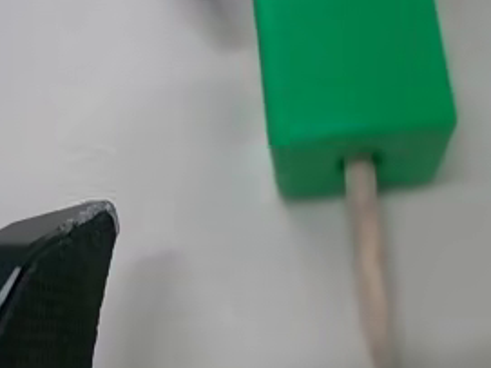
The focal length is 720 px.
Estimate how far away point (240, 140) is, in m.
0.128
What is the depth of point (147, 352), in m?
0.114
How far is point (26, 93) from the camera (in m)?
0.135
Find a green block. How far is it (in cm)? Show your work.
Location: (356, 84)
Edges: (262, 90), (446, 69)
Apparent size = sqrt((446 - 262)^2 + (90 - 69)^2) = 185 px
Actual size ≈ 2.7 cm
Depth = focal length * actual size / apparent size = 720 * 2.7 / 185 = 10.5 cm
